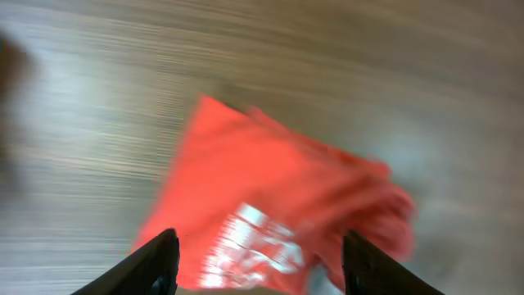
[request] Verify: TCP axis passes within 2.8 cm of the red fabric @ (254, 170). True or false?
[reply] False.
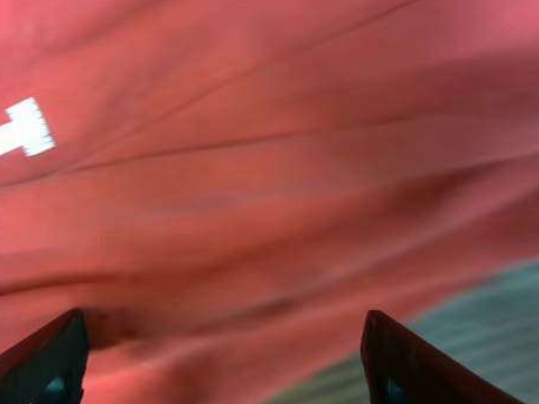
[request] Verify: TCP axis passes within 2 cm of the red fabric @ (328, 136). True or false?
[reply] False.
